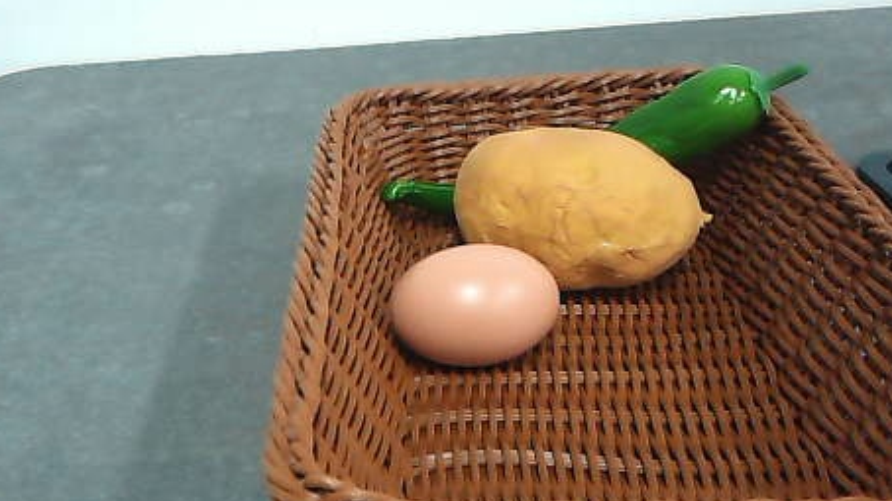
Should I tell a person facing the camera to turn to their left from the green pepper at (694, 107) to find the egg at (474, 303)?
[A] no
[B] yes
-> [A] no
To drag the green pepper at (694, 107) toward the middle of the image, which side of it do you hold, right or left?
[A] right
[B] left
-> [B] left
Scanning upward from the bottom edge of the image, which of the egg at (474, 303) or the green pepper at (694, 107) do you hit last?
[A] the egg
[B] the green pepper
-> [B] the green pepper
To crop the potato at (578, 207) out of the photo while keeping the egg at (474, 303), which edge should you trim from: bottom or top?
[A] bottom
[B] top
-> [B] top
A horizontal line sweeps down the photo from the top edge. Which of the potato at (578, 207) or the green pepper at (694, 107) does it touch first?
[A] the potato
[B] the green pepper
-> [B] the green pepper
